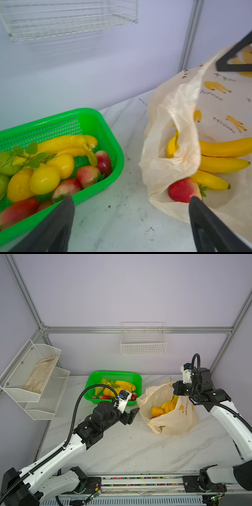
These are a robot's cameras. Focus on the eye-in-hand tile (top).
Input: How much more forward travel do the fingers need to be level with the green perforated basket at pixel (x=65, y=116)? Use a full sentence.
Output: In the pointing direction, the distance still to close between the jaws and the green perforated basket at pixel (x=65, y=116) is 34.1 centimetres.
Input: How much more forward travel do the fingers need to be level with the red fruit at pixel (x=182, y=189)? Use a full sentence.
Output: In the pointing direction, the distance still to close between the jaws and the red fruit at pixel (x=182, y=189) is 17.3 centimetres.
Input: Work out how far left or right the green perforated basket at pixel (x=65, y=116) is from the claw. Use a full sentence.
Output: The off-center distance of the green perforated basket at pixel (x=65, y=116) from the gripper centerline is 20.1 centimetres left.
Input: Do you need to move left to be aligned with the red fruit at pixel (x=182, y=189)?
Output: no
